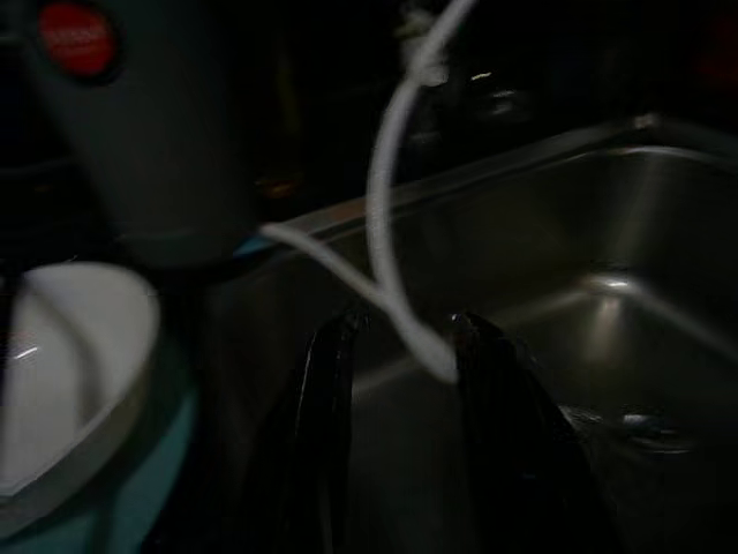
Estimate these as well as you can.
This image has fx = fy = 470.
> closer to camera: the point at <653, 113> or the point at <278, 180>? Return JSON.
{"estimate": "point at <278, 180>"}
> I want to know how far the point at <653, 195> is from the camera. Measure in inches. Return JSON.
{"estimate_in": 20.0}
> Estimate depth: the point at <28, 410>. Measure in inches. Return JSON.
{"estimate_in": 8.7}
> depth from camera for the point at <167, 135>
Measure in inches. Return JSON.
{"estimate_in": 11.5}
